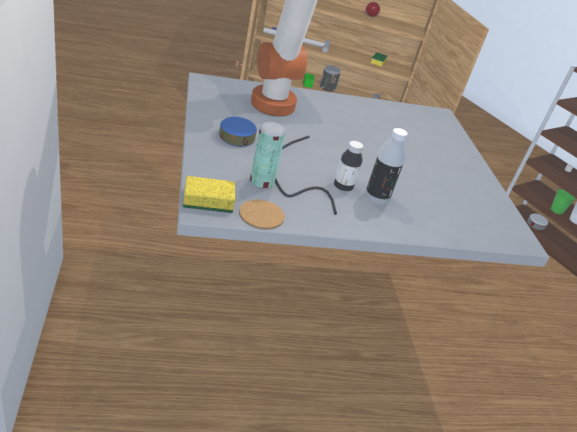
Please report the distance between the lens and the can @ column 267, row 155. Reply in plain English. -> Looks like 3.9 feet.
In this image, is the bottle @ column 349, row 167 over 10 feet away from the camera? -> No
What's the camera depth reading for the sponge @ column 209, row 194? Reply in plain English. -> The sponge @ column 209, row 194 sits about 3.7 feet away.
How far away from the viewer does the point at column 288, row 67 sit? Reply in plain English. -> The camera is 4.7 feet from the point at column 288, row 67.
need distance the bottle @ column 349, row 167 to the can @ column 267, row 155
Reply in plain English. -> Somewhere around 0.6 feet.
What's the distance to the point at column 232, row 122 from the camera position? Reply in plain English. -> 4.5 feet, roughly.
